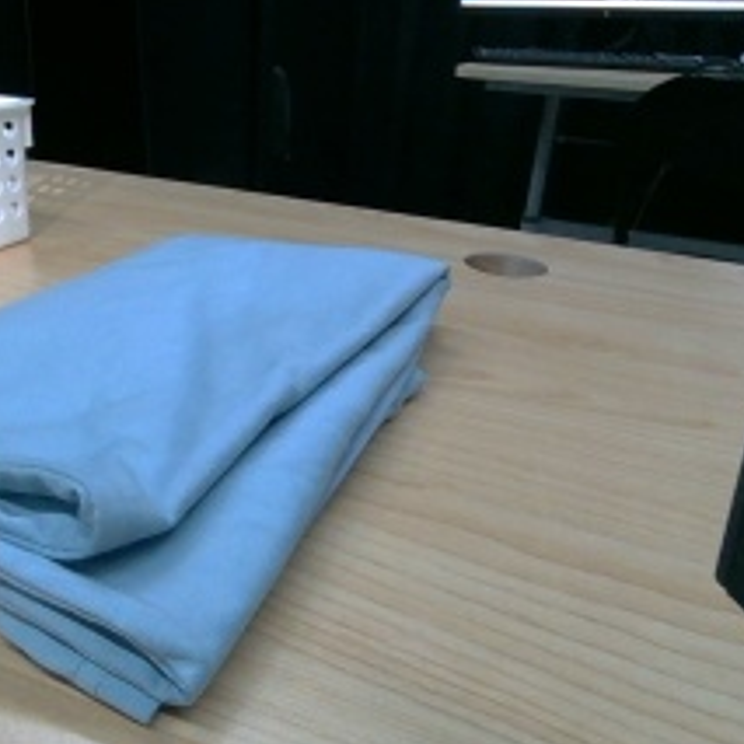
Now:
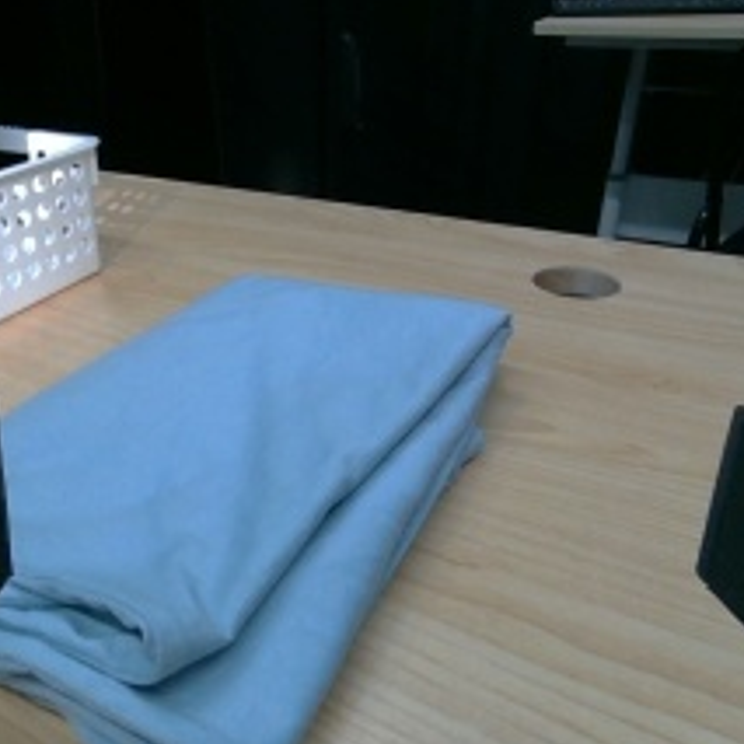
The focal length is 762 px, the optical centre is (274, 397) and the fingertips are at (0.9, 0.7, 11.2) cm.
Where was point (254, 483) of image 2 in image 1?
[195, 394]
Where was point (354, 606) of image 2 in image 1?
[301, 502]
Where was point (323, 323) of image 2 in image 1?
[263, 269]
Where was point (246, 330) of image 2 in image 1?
[185, 274]
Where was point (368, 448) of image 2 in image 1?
[314, 363]
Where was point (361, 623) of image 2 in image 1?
[306, 527]
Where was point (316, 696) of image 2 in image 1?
[261, 587]
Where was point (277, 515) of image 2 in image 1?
[221, 415]
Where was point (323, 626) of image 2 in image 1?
[269, 519]
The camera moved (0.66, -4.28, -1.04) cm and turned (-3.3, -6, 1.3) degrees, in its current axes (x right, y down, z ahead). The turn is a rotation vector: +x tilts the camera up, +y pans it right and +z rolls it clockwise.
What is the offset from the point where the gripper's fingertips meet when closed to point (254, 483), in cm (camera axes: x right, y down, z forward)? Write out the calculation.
In image 1: (195, 394)
Lens distortion: small
With the camera's turn undone = (195, 394) rotated by (3.3, 6, -1.3) degrees = (274, 351)
Disparity in y = 351 - 483 = -132 px
Pixels from centre = 351 - 397 = -46 px
Depth = (focal length * move down - pixels from centre * move ahead) / disparity = (762 * (-4.28) - (-46) * (-1.04)) / (-132) = (-3261.36 - 47.84) / (-132) = -3309.2 / (-132) = 25.1 cm
Right of the camera = (x - centre x) * depth / focal length = (254 - 274) * 25.1 / 762 = -0.7 cm
Down from the camera = (y - centre y) * depth / focal length = (483 - 397) * 25.1 / 762 = 2.8 cm
From the fingertips = (right, down, depth) - fingertips = (-0.7, 2.8, 25.1) - (0.9, 0.7, 11.2) = (-1.6, 2.1, 13.9) cm
Between the fingers? no
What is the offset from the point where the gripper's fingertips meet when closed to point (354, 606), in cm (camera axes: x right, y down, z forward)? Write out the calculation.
In image 1: (301, 502)
Lens distortion: small
With the camera's turn undone = (301, 502) rotated by (3.3, 6, -1.3) degrees = (383, 457)
Disparity in y = 457 - 606 = -149 px
Pixels from centre = 457 - 397 = 60 px
Depth = (focal length * move down - pixels from centre * move ahead) / disparity = (762 * (-4.28) - 60 * (-1.04)) / (-149) = (-3261.36 - (-62.4)) / (-149) = -3198.96 / (-149) = 21.5 cm
Right of the camera = (x - centre x) * depth / focal length = (354 - 274) * 21.5 / 762 = 2.3 cm
Down from the camera = (y - centre y) * depth / focal length = (606 - 397) * 21.5 / 762 = 5.9 cm
From the fingertips = (right, down, depth) - fingertips = (2.3, 5.9, 21.5) - (0.9, 0.7, 11.2) = (1.4, 5.2, 10.3) cm
Between the fingers? no
